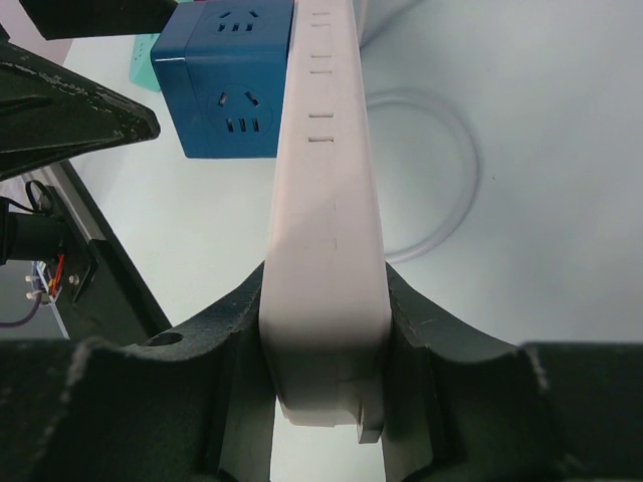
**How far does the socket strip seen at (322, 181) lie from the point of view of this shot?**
11.6 centimetres

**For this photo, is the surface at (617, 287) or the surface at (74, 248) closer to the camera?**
the surface at (617, 287)

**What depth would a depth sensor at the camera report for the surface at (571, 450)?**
3.2 centimetres

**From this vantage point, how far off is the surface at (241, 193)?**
38.2 centimetres

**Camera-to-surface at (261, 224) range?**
36.2 centimetres

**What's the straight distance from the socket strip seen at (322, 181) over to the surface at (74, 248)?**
51.8 centimetres

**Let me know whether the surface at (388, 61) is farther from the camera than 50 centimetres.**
nope

